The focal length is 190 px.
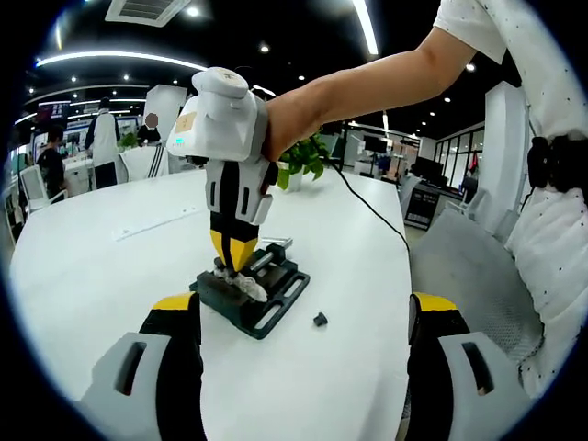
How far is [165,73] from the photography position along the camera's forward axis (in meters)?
3.02

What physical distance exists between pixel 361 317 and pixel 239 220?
8.54 inches

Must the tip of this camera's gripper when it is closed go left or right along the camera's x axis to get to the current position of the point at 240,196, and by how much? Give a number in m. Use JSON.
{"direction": "left", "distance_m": 0.064}

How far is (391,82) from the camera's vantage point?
16.0 cm

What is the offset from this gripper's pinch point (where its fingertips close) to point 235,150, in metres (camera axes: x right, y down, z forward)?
(-0.056, -0.109, 0.027)

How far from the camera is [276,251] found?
318 millimetres

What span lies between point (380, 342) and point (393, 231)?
1.498ft

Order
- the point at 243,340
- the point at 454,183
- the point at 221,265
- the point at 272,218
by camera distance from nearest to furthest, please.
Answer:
1. the point at 243,340
2. the point at 221,265
3. the point at 272,218
4. the point at 454,183

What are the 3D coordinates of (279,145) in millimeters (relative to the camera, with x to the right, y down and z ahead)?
(-21, -67, 183)

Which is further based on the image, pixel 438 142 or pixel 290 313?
pixel 438 142

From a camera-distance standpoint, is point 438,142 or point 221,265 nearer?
point 221,265

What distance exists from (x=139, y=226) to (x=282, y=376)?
1.543 feet

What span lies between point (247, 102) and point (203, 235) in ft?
1.14

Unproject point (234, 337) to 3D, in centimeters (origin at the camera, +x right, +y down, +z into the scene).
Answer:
(-8.0, 14.8, 18.8)

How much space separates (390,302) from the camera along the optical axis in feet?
0.91

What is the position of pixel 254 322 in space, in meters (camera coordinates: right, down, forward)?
(-0.060, 0.138, 0.213)

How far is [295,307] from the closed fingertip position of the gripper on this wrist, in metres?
0.16

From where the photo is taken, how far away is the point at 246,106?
13.8 cm

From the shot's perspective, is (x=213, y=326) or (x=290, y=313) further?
(x=290, y=313)

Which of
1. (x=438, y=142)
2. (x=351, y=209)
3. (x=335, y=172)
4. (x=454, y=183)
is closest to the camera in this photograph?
(x=351, y=209)

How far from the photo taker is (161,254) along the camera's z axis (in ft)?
0.98

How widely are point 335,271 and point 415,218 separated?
2.90 m

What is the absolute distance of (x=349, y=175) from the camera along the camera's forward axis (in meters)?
1.67

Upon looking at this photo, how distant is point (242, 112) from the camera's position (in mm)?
137

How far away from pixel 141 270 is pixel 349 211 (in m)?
0.67

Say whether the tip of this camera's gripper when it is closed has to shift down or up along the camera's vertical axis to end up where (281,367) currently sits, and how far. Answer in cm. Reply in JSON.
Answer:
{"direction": "down", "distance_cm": 10.8}

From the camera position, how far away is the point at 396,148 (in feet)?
18.19
